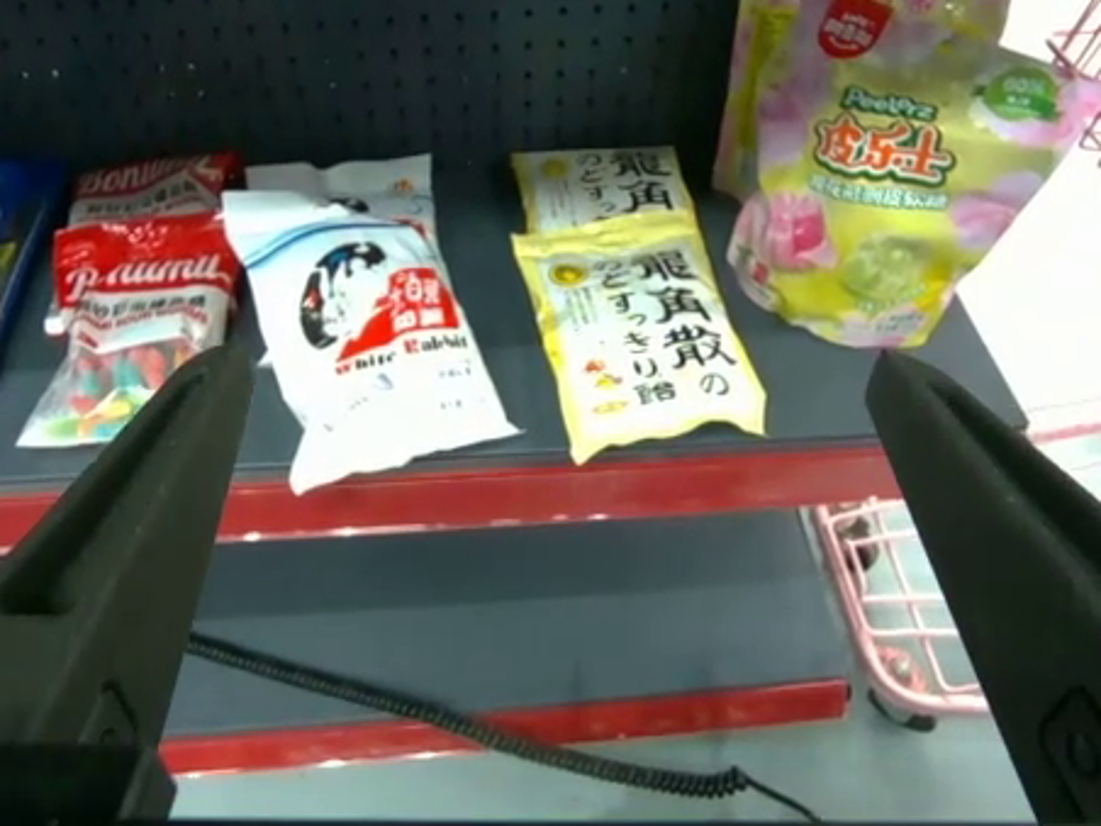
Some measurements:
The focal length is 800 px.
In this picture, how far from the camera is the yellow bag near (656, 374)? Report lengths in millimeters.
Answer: 483 millimeters
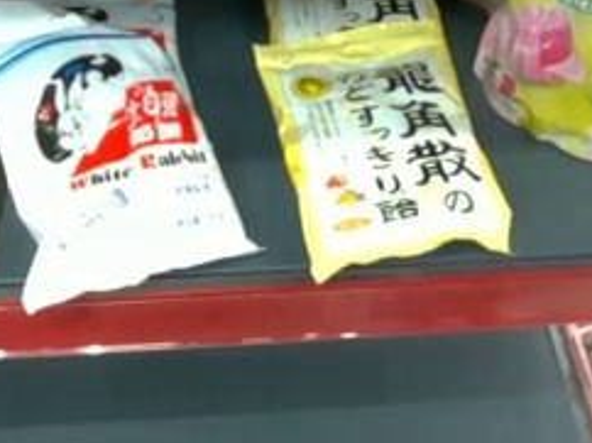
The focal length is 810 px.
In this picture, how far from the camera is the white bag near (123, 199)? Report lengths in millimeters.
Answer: 440 millimeters
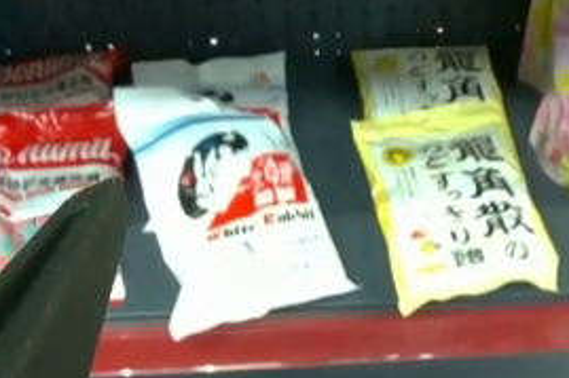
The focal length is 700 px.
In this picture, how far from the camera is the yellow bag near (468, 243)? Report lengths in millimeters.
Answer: 512 millimeters
